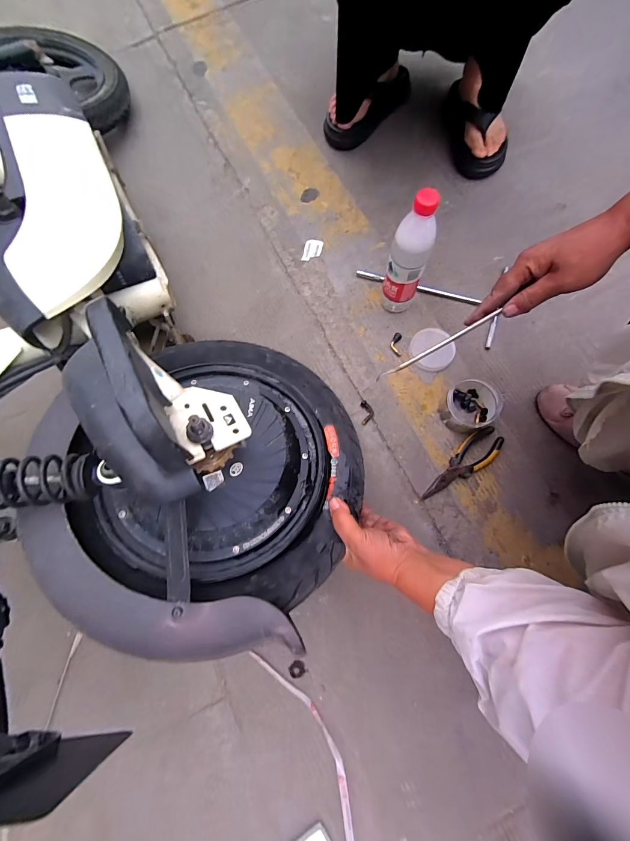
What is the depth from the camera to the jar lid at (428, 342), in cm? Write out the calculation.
Edge pixels: (408, 350), (456, 350)
Real size across the view ≈ 9.0 cm
Size in the image = 456 − 408 = 48 px
Focal length ≈ 340 px
Distance = focal length × real size / size in the image = 340 × 9.0 / 48 = 63.8 cm
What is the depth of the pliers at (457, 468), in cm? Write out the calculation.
Edge pixels: (422, 500), (494, 428)
Real size across the view ≈ 17.4 cm
Size in the image = √((494 − 422)² + (500 − 428)²) = 102 px
Distance = focal length × real size / size in the image = 340 × 17.4 / 102 = 58.0 cm
